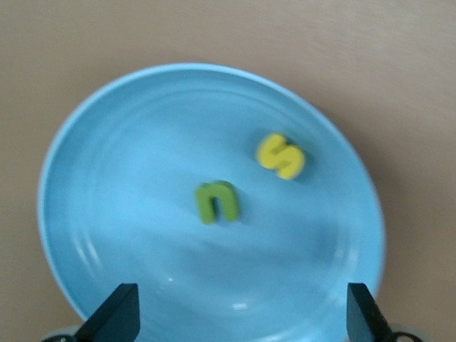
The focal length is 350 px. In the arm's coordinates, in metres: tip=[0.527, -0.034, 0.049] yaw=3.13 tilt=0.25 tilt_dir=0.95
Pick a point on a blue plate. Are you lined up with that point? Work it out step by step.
Blue plate: at (243, 294)
Where the gripper would land: (261, 236)
Gap right in the image ≈ -0.012 m
Gap up in the image ≈ -0.041 m
Image right, in the arm's axes = (cos(yaw), sin(yaw)) = (cos(3.13), sin(3.13)) = (-1.000, 0.012)
Image up, in the arm's axes = (-sin(yaw), cos(yaw)) = (-0.012, -1.000)
Move = gap right × image right + gap up × image up = -0.012 × (-1.000, 0.012) + (-0.041) × (-0.012, -1.000) = (0.012, 0.041) m
Goal = tip + move = (0.527, -0.034) + (0.012, 0.041) = (0.539, 0.007) m
Length of the move = √(0.012² + 0.041²) = 0.043 m
Lined up (within 0.02 m)? 0.043 ≥ 0.02, so no
